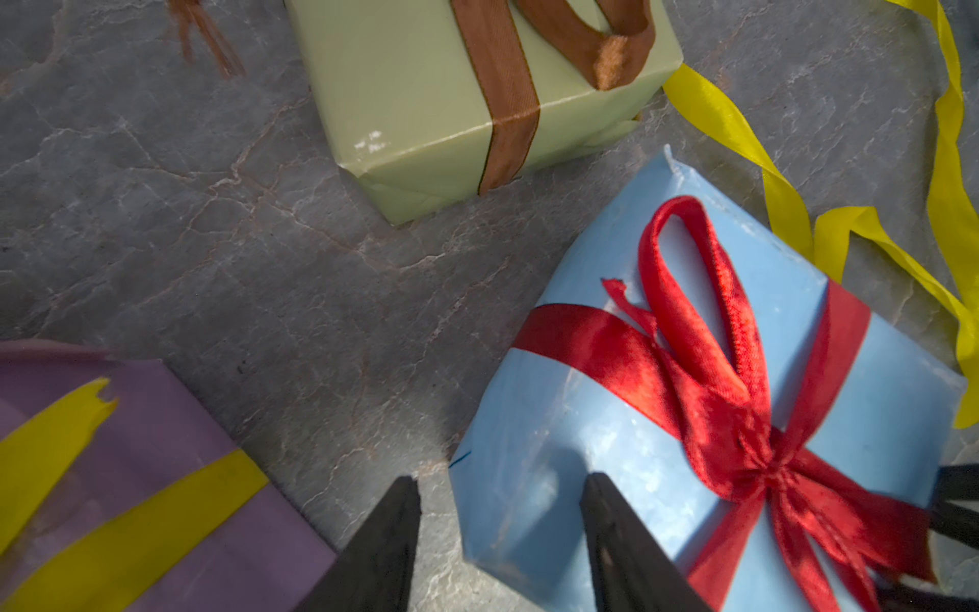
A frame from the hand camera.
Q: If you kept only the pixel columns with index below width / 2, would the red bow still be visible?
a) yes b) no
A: b
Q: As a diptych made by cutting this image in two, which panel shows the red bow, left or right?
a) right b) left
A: a
